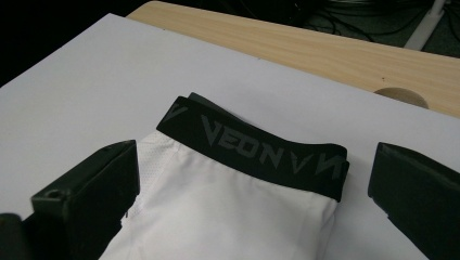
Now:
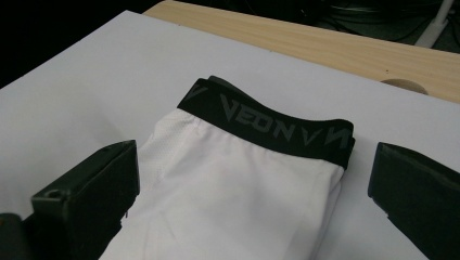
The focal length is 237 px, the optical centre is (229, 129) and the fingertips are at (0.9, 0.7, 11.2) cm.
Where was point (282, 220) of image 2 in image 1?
[271, 258]
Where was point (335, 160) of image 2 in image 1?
[327, 193]
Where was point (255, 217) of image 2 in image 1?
[241, 254]
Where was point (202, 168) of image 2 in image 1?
[184, 197]
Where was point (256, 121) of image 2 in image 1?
[241, 145]
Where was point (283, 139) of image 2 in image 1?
[271, 165]
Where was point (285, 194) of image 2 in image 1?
[274, 228]
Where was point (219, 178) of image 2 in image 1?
[202, 208]
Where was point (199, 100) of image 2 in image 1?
[178, 122]
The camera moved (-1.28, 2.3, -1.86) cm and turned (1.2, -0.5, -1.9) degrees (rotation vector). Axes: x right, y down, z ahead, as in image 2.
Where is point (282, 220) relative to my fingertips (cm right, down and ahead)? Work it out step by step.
Same point in image 1: (271, 258)
Lens distortion: small
With the camera's turn undone = (271, 258) rotated by (-1.2, 0.5, 1.9) degrees = (269, 266)
Shift in y = 266 − 220 = 46 px
Pixels from centre = 266 − 129 = 137 px
Depth = (focal length × move down − pixels from centre × move ahead) ÷ shift = (237 × 2.3 − 137 × (-1.86)) ÷ 46 = (545.1 − (-254.82)) ÷ 46 = 799.92 ÷ 46 = 17.4 cm
Right of the camera = (x − centre x) × depth ÷ focal length = (282 − 229) × 17.4 ÷ 237 = 3.9 cm
Down from the camera = (y − centre y) × depth ÷ focal length = (220 − 129) × 17.4 ÷ 237 = 6.7 cm
Offset = (right, down, depth) − fingertips = (3.9, 6.7, 17.4) − (0.9, 0.7, 11.2) = (3.0, 6.0, 6.2) cm
Between the fingers? no
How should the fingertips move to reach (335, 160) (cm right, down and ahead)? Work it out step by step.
Same point in image 1: (327, 193)
Lens distortion: small
With the camera's turn undone = (327, 193) rotated by (-1.2, 0.5, 1.9) degrees = (328, 202)
Shift in y = 202 − 160 = 42 px
Pixels from centre = 202 − 129 = 73 px
Depth = (focal length × move down − pixels from centre × move ahead) ÷ shift = (237 × 2.3 − 73 × (-1.86)) ÷ 42 = (545.1 − (-135.78)) ÷ 42 = 680.88 ÷ 42 = 16.2 cm
Right of the camera = (x − centre x) × depth ÷ focal length = (335 − 229) × 16.2 ÷ 237 = 7.2 cm
Down from the camera = (y − centre y) × depth ÷ focal length = (160 − 129) × 16.2 ÷ 237 = 2.1 cm
Offset = (right, down, depth) − fingertips = (7.2, 2.1, 16.2) − (0.9, 0.7, 11.2) = (6.3, 1.4, 5.0) cm
Between the fingers? no
